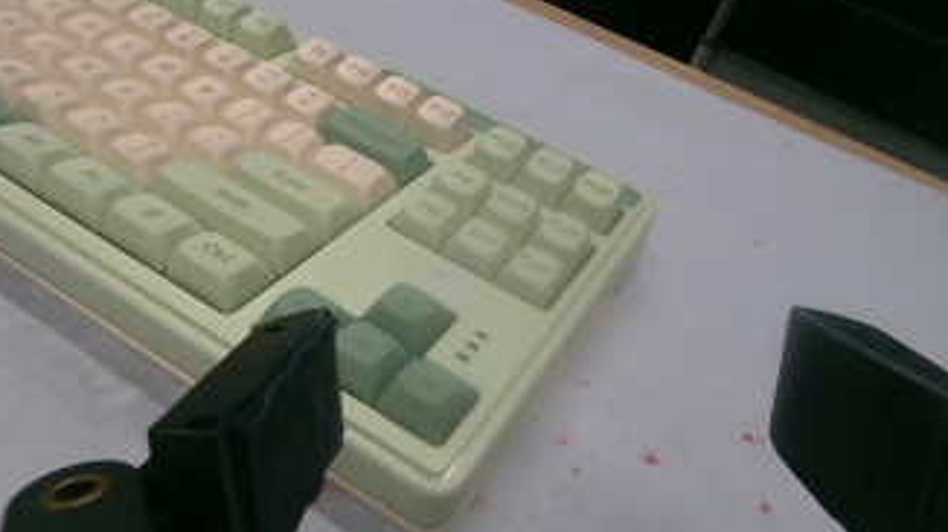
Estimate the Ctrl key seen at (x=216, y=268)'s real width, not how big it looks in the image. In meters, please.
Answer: 0.022 m or so.
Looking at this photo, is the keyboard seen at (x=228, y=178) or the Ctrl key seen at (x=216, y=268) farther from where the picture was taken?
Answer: Looks like the keyboard.
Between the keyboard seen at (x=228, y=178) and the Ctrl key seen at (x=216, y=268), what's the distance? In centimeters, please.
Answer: I'd say 4.4 cm.
